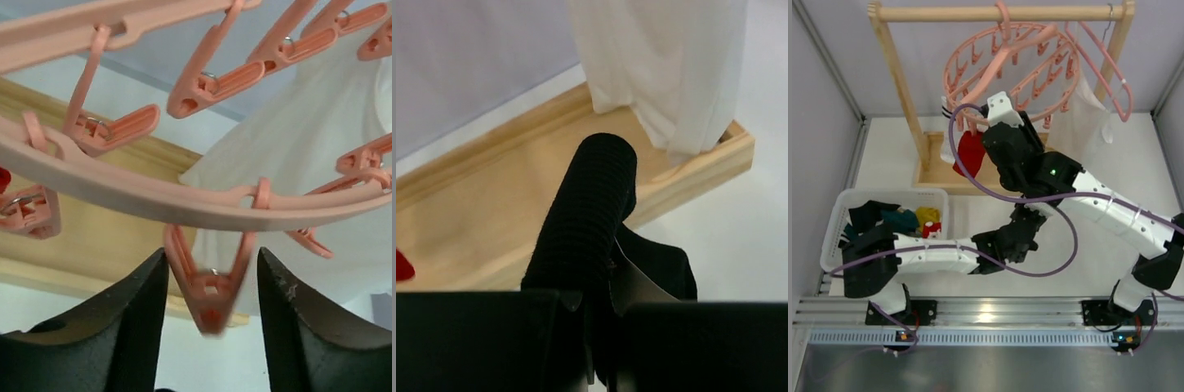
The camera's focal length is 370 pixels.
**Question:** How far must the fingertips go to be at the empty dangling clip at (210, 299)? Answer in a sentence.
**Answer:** Measured at the fingertips, my distance to the empty dangling clip at (210, 299) is 0.9 inches.

